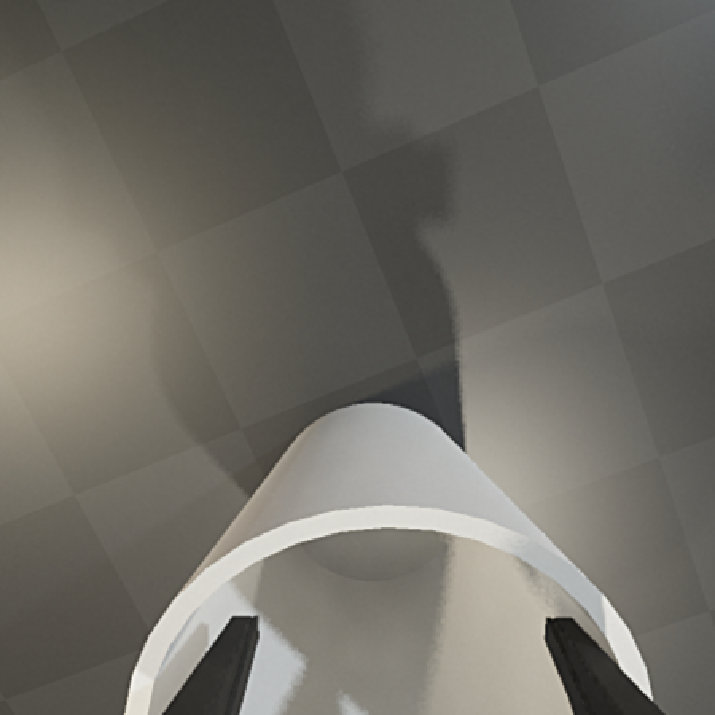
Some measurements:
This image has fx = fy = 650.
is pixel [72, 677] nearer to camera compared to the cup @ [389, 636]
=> No.
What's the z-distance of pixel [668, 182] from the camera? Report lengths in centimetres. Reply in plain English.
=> Pixel [668, 182] appears at a camera distance of 15.8cm.
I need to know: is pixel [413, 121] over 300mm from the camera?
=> No.
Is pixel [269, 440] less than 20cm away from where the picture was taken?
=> Yes.
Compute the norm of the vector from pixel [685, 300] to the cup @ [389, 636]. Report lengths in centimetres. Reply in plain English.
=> The straight-line distance between pixel [685, 300] and the cup @ [389, 636] is 11.2cm.
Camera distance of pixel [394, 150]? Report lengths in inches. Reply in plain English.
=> The distance between the lens and pixel [394, 150] is 6.1in.
